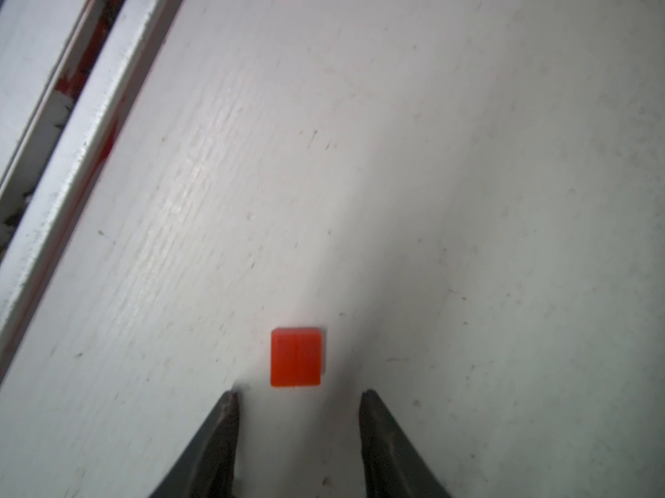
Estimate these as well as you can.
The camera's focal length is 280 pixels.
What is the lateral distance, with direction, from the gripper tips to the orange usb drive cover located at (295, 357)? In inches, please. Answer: left 0.1
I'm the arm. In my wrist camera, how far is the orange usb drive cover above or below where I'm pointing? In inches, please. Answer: up 0.5
